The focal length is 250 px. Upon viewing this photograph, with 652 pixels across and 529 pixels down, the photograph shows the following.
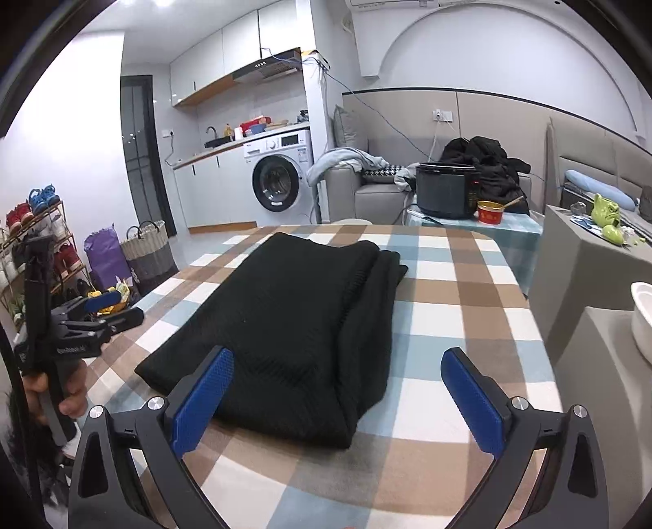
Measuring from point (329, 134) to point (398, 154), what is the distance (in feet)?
2.382

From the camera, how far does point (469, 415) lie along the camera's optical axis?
0.248ft

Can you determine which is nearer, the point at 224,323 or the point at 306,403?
the point at 306,403

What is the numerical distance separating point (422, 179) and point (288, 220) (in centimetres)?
156.9

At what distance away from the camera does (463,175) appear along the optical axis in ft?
2.868

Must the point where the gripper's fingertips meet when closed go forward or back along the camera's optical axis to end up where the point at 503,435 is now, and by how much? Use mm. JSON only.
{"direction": "back", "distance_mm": 76}

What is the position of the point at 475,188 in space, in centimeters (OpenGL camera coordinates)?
(61.5, 40.0, -92.6)

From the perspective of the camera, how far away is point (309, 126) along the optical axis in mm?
1855

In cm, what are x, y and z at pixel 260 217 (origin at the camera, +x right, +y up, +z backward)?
(-76.9, 63.2, -242.5)

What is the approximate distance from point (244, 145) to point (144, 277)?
152.3cm

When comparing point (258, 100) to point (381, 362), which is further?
point (258, 100)

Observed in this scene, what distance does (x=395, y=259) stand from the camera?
0.430 metres

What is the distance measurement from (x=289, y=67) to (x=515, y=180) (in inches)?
95.34

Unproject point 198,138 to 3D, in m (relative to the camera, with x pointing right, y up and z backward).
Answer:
(-1.959, 2.019, -2.753)

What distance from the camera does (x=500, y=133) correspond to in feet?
5.917

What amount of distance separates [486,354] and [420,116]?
2.525 metres

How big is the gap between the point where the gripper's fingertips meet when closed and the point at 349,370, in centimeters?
9.9

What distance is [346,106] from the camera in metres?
2.125

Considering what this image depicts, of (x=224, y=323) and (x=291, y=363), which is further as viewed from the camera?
(x=224, y=323)

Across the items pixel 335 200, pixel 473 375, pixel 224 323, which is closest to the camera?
pixel 473 375

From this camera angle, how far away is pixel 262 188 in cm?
220.4

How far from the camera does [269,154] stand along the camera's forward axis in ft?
6.640

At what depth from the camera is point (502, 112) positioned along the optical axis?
65.67 inches

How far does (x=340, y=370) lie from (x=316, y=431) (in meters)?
0.064

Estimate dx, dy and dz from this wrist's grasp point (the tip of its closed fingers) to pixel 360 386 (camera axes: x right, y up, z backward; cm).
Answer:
(2.2, -6.2, -8.6)

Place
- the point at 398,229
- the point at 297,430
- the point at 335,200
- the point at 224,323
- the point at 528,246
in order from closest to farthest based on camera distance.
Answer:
the point at 297,430 → the point at 224,323 → the point at 398,229 → the point at 528,246 → the point at 335,200

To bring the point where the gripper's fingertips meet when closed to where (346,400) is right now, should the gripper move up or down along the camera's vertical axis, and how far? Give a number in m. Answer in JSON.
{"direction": "down", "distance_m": 0.062}
